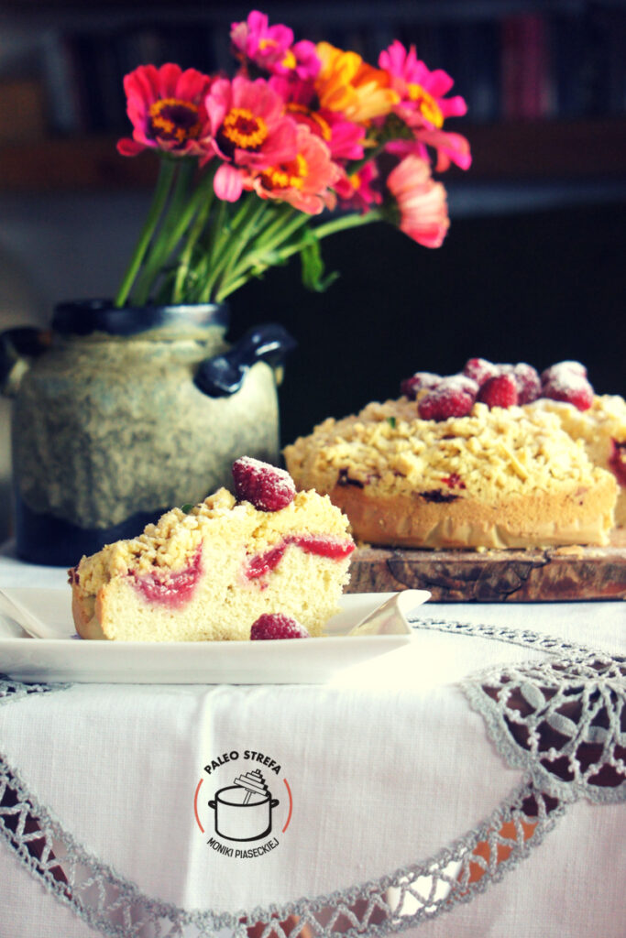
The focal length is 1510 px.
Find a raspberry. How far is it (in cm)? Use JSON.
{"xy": [262, 484], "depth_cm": 57.8}
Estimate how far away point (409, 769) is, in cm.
52.6
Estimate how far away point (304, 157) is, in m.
0.67
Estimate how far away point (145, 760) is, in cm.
53.0
